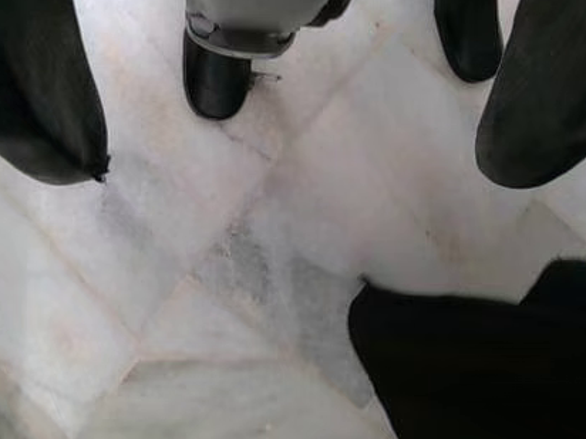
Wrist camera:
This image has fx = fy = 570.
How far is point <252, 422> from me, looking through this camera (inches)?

24.6 inches

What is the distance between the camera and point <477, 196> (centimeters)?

66.1 centimeters

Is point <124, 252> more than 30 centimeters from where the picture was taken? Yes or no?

yes

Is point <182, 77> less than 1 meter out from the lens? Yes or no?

yes

